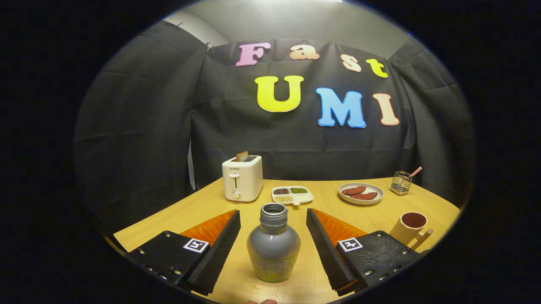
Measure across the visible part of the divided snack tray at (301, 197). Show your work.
Real size ≈ 15.7 cm
Edge pixels: (271, 195), (312, 195)
Size in the image = 312 - 271 = 41 px
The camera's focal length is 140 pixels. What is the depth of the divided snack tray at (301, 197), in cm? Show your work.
Depth = focal length × real size / size in the image = 140 × 15.7 / 41 = 53.6 cm
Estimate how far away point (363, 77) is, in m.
0.690
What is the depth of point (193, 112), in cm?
78.1
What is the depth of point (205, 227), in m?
0.099
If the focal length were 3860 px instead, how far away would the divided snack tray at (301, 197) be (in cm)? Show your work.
Depth = focal length × real size / size in the image = 3860 × 15.7 / 41 = 1478.1 cm
